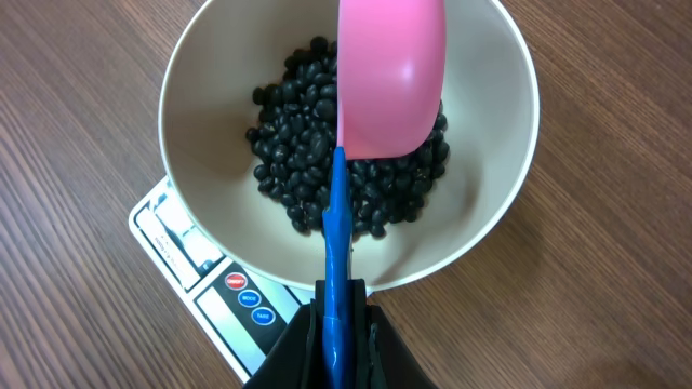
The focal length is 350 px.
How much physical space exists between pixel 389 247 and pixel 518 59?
0.356 feet

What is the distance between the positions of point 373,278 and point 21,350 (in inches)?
10.76

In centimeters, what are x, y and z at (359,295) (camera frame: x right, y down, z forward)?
(0.4, 2.6, 8.8)

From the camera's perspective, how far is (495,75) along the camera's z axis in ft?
0.55

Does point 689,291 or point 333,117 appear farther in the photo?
point 689,291

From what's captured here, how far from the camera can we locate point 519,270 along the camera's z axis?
0.757 feet

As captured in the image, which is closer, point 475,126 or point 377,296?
point 475,126

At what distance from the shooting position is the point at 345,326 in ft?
0.26

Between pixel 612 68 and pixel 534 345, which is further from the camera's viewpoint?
pixel 612 68

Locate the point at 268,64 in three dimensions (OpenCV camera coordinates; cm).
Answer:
(-4.5, -7.9, 21.3)

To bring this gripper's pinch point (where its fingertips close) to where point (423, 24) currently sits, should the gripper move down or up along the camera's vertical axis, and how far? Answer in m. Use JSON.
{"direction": "up", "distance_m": 0.087}

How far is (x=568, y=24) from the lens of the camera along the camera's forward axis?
261 millimetres

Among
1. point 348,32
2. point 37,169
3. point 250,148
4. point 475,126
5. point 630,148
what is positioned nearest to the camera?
point 348,32

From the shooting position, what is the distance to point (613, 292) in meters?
0.22

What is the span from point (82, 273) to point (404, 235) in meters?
0.24

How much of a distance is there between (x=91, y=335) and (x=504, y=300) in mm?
287

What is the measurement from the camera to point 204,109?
186 millimetres

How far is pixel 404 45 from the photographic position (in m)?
0.11

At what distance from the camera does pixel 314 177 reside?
197mm

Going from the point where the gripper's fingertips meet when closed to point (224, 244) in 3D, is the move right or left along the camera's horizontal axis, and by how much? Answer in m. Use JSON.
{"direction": "left", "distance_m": 0.050}

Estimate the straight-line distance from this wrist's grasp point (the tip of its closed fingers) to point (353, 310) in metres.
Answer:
0.01

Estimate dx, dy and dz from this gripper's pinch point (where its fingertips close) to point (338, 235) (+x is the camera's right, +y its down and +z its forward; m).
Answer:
(-0.001, -0.024, -0.004)

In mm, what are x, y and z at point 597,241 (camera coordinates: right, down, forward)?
(169, 32, 230)

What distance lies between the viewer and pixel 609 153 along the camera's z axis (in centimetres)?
24.0

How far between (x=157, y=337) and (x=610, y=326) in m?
0.30

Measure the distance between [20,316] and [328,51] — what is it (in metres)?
0.29

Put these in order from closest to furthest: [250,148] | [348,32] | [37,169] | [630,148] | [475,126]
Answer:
[348,32]
[475,126]
[250,148]
[630,148]
[37,169]
